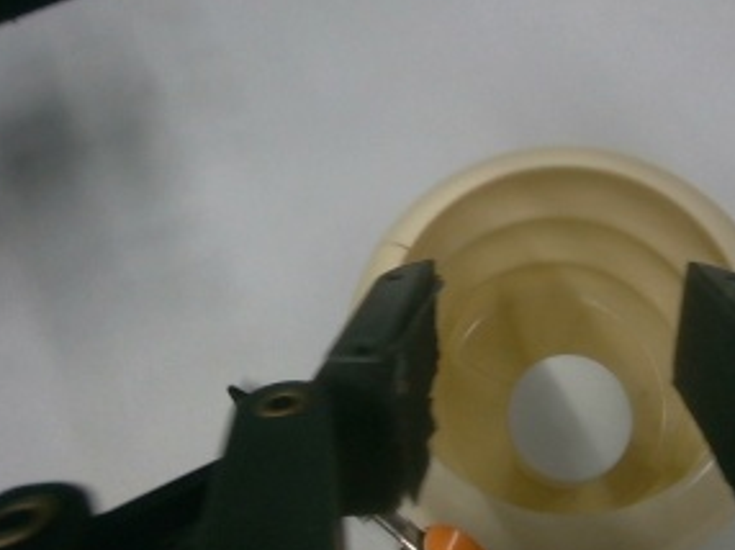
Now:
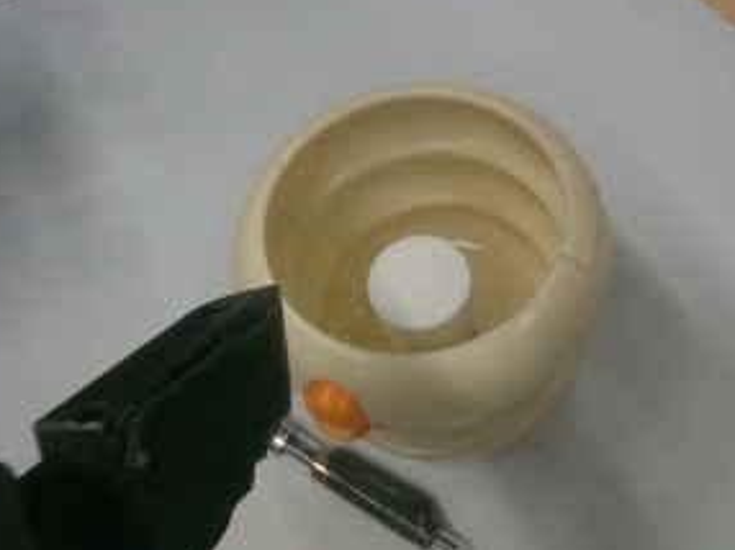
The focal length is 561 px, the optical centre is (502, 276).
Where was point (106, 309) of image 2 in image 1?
[192, 339]
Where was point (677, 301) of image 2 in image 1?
out of view
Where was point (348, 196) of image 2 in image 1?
[465, 259]
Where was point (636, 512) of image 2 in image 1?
out of view
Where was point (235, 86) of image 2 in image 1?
[330, 97]
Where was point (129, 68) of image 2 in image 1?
[224, 72]
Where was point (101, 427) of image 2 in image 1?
on the gripper
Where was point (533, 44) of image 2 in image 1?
[657, 64]
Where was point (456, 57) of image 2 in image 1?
[569, 76]
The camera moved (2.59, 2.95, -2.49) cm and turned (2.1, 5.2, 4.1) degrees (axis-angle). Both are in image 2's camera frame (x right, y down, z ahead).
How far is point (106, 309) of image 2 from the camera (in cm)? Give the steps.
Same point in image 1: (192, 339)
Lens distortion: small
Corrected for the turn = (192, 339) rotated by (-2.1, -5.2, -4.1) degrees = (126, 389)
Disparity in y = 389 − 309 = 80 px
Pixels from centre = 389 − 276 = 113 px
Depth = (focal length × move down − pixels from centre × move ahead) / disparity = (561 × 2.95 − 113 × (-2.49)) / 80 = (1654.95 − (-281.37)) / 80 = 1936.32 / 80 = 24.2 cm
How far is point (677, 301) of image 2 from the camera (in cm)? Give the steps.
Same point in image 1: out of view, so can't triangulate
Estimated depth ≈ 23.9 cm
